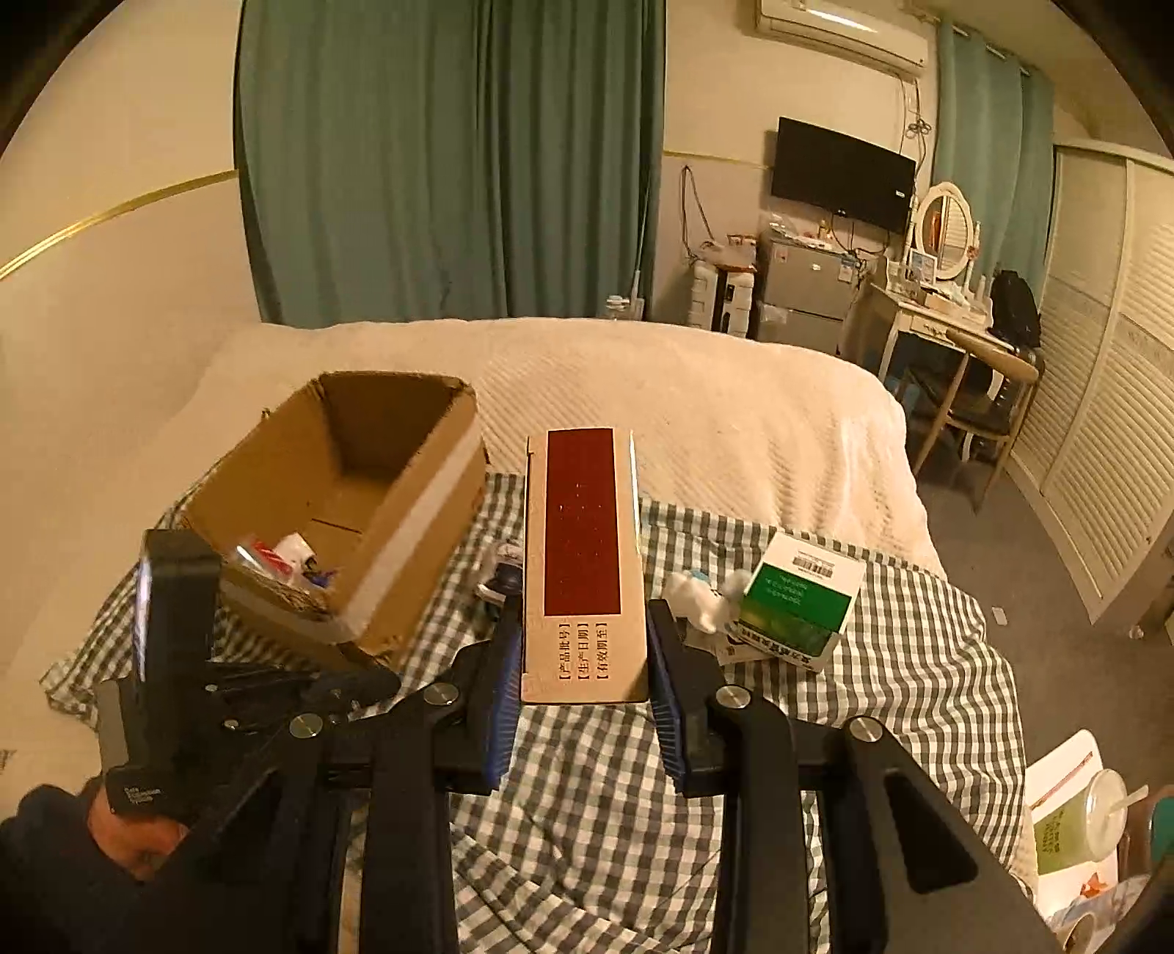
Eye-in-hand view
the cardboard box seen at (x=585, y=568), width -> That'd be about 1.1 in.
